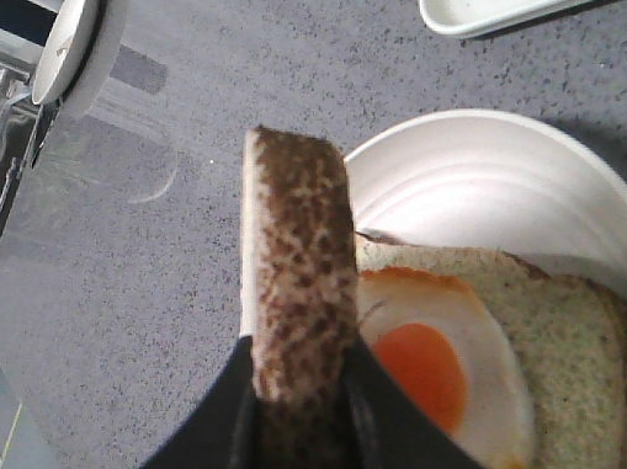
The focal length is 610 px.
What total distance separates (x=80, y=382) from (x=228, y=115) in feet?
0.777

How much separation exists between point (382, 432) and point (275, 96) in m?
0.306

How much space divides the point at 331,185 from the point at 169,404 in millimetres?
280

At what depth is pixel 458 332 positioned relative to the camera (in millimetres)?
178

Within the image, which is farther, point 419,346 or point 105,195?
point 105,195

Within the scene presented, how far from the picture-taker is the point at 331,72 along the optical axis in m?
0.325

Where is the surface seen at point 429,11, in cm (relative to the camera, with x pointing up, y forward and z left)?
(9.6, 26.0, -5.0)

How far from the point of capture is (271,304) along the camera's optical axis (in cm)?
9.1

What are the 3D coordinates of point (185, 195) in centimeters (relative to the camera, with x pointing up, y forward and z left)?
(2.8, 42.0, 8.9)

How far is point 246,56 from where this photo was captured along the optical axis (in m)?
0.414

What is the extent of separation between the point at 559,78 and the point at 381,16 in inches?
4.72

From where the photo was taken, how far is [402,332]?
189 mm

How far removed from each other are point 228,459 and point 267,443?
0.49 inches

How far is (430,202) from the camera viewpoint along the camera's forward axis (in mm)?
233

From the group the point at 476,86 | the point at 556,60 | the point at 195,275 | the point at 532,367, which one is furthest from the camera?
the point at 195,275

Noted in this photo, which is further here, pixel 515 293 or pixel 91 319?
pixel 91 319

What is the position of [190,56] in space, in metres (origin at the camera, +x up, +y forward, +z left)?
(0.150, 0.501, 0.103)

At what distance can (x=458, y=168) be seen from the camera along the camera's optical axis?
8.77 inches

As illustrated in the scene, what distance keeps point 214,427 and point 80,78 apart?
0.862m

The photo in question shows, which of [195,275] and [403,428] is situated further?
[195,275]

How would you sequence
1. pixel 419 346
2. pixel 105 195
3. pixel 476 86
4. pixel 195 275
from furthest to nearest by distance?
pixel 105 195
pixel 195 275
pixel 476 86
pixel 419 346

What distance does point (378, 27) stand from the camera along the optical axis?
305 millimetres

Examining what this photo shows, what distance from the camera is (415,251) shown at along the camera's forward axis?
0.676 feet
